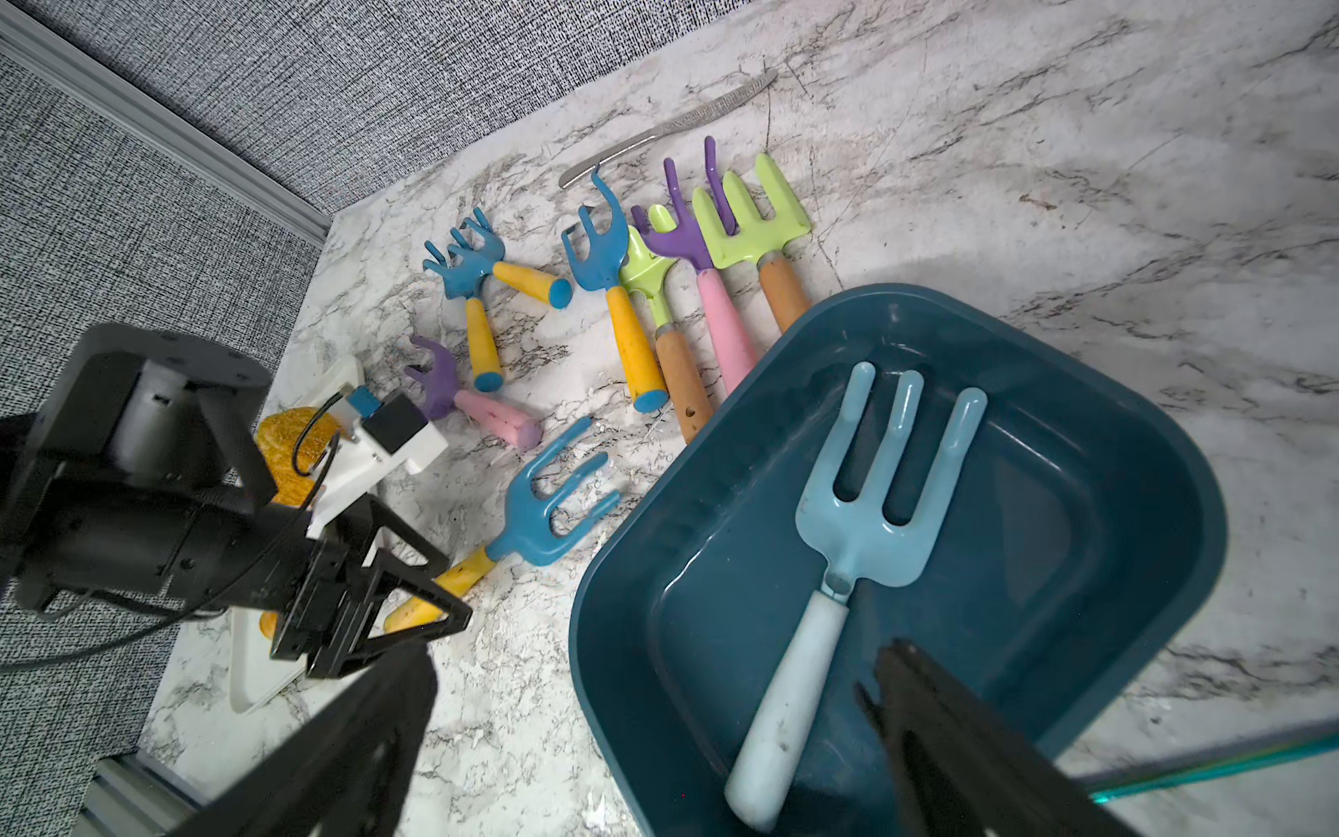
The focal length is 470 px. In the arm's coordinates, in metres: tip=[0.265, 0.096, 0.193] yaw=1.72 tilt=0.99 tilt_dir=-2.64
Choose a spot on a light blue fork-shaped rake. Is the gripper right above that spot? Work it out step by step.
Light blue fork-shaped rake: at (876, 550)
Spot straight below the gripper: (813, 657)
Offset right in the image ≈ 0.035 m
Offset up in the image ≈ 0.045 m
Image right, in the arm's axes = (cos(yaw), sin(yaw)) = (cos(1.72), sin(1.72)) = (-0.149, 0.989)
Image up, in the arm's axes = (-sin(yaw), cos(yaw)) = (-0.989, -0.149)
Move = offset right · image right + offset up · image up = 0.035 · (-0.149, 0.989) + 0.045 · (-0.989, -0.149) = (-0.050, 0.028) m
New position = tip + move = (0.265, 0.096) + (-0.050, 0.028) = (0.215, 0.124) m
Length of the move = √((-0.050)² + 0.028²) = 0.057 m
Lined up (within 0.02 m)? 0.057 ≥ 0.02, so no
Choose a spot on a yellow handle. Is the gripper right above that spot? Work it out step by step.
Yellow handle: at (634, 350)
Spot straight below the gripper: (813, 657)
Offset right in the image ≈ -0.102 m
Offset up in the image ≈ 0.187 m
Image right, in the arm's axes = (cos(yaw), sin(yaw)) = (cos(1.72), sin(1.72)) = (-0.149, 0.989)
Image up, in the arm's axes = (-sin(yaw), cos(yaw)) = (-0.989, -0.149)
Move = offset right · image right + offset up · image up = -0.102 · (-0.149, 0.989) + 0.187 · (-0.989, -0.149) = (-0.170, -0.129) m
New position = tip + move = (0.265, 0.096) + (-0.170, -0.129) = (0.095, -0.033) m
Length of the move = √((-0.170)² + (-0.129)²) = 0.213 m
Lined up (within 0.02 m)? 0.213 ≥ 0.02, so no
